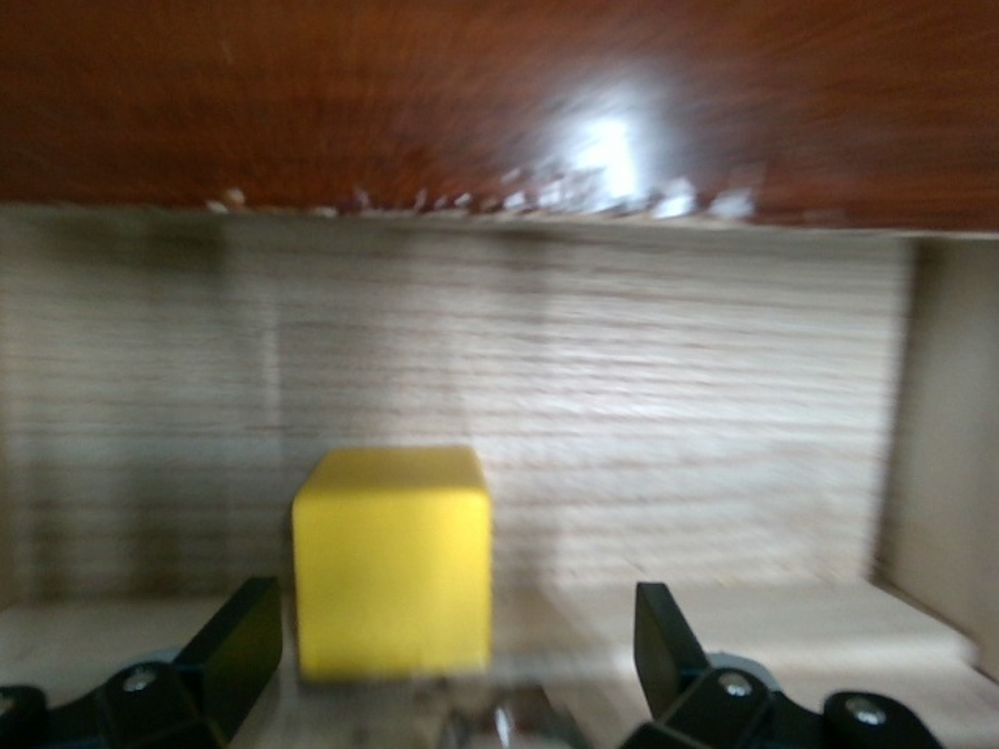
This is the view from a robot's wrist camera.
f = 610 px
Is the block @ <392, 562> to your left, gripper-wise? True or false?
True

